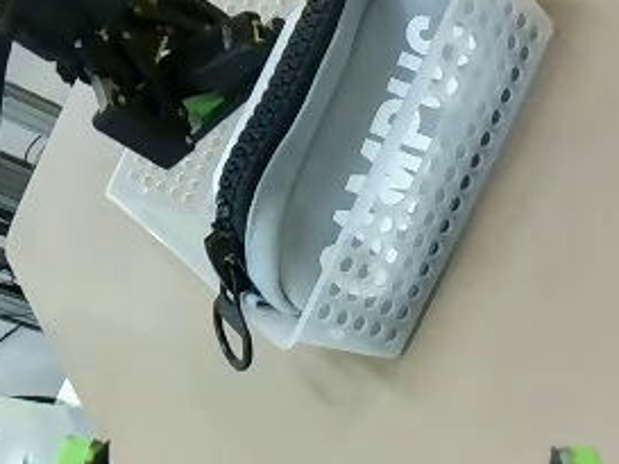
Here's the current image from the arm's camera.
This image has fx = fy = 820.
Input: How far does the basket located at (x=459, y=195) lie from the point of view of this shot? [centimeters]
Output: 39.9 centimeters
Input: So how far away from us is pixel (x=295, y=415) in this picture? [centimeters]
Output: 45.9 centimeters
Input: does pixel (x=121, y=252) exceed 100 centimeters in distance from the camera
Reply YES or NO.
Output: NO
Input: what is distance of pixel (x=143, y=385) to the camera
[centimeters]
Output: 60.5 centimeters
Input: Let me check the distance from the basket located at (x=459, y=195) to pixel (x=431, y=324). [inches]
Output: 2.6 inches
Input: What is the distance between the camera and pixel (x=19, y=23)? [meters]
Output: 0.438 meters
